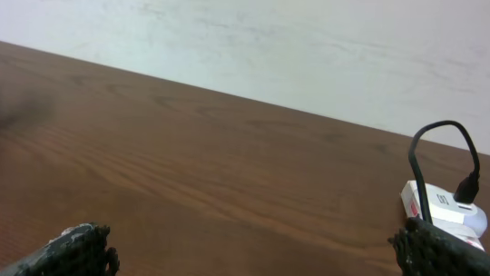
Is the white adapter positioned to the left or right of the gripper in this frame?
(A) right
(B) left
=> A
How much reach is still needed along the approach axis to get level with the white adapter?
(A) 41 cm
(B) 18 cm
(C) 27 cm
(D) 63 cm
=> B
